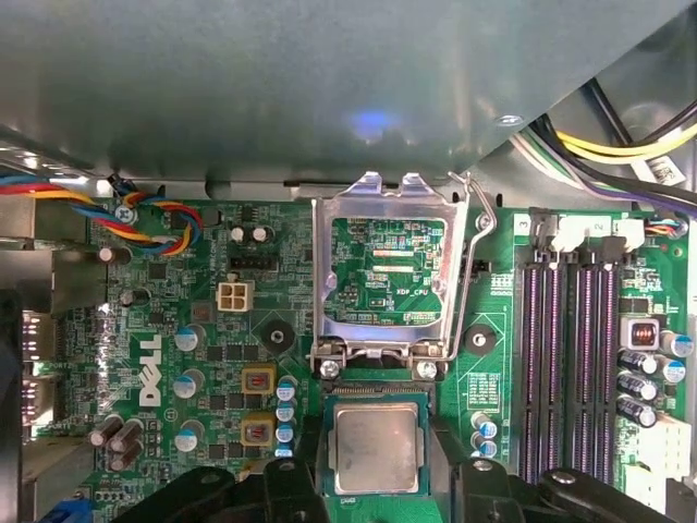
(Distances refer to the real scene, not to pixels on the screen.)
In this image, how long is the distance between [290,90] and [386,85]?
0.058 ft

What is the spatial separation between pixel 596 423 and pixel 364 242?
0.353ft

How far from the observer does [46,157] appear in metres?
0.128

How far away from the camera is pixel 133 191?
0.150 m

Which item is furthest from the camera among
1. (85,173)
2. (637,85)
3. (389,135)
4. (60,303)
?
(637,85)

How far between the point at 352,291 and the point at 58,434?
11.8 centimetres

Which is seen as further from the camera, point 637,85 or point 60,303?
point 637,85

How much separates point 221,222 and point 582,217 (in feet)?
0.438

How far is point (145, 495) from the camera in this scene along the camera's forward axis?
0.511 feet

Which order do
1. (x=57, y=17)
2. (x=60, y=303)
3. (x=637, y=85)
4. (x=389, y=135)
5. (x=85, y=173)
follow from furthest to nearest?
1. (x=637, y=85)
2. (x=85, y=173)
3. (x=60, y=303)
4. (x=389, y=135)
5. (x=57, y=17)

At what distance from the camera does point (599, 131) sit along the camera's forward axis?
0.561 ft

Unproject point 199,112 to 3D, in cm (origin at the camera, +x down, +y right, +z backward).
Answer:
(-3.3, -3.2, -9.1)

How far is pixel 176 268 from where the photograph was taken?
6.14 inches

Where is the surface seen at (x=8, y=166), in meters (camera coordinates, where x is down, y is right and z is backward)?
(-0.033, -0.110, -0.138)

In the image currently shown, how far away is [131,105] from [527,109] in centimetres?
8.0

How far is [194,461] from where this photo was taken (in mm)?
157

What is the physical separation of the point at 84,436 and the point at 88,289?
0.055 metres

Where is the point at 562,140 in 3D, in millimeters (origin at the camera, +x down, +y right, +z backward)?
(-42, 70, -141)

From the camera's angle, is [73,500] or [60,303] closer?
[60,303]

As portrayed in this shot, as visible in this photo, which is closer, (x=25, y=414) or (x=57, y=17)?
(x=57, y=17)

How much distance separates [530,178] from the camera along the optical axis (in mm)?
169

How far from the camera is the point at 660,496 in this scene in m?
0.155

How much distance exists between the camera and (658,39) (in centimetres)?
17.2
